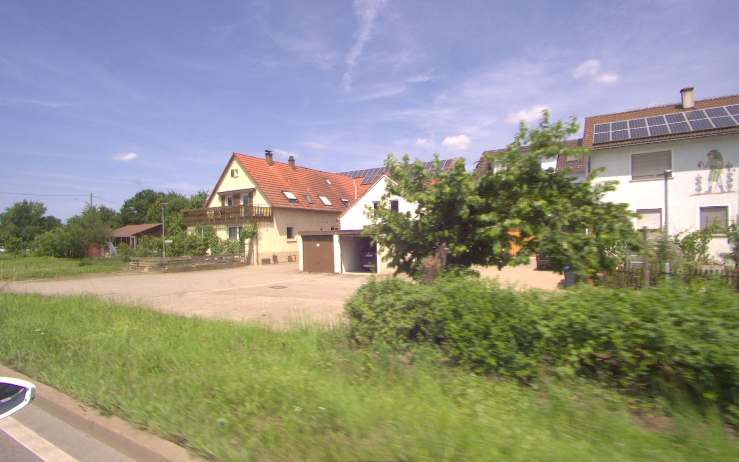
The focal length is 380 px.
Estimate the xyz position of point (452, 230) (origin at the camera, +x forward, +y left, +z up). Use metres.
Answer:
(6.82, -1.49, 0.13)

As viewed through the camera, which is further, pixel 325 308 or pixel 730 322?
pixel 325 308

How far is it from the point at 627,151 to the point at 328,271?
17.6m

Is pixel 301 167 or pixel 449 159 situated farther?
pixel 449 159

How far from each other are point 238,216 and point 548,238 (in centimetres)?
2805

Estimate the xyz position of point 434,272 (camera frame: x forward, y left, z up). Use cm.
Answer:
(622, -106, -54)

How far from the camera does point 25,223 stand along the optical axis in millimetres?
62452

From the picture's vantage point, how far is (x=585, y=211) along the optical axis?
232 inches

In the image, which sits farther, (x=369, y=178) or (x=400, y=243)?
(x=369, y=178)

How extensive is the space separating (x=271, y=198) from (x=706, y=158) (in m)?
27.7

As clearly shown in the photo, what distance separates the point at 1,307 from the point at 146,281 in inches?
486

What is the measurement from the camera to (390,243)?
277 inches

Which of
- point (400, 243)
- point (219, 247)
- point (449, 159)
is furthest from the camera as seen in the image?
point (449, 159)

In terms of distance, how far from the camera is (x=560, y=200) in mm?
5905

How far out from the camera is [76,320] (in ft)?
20.4

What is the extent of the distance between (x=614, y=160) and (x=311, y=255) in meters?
17.8

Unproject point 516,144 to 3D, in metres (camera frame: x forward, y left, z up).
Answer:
(6.37, -2.47, 1.52)

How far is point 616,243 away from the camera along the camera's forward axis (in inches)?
205

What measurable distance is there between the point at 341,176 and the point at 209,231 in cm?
1934

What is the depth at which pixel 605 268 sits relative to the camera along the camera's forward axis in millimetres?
6054

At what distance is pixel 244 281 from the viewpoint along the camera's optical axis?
19141 millimetres

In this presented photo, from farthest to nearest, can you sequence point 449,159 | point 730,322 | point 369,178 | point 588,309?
point 369,178, point 449,159, point 588,309, point 730,322

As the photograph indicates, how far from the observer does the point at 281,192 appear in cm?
3345
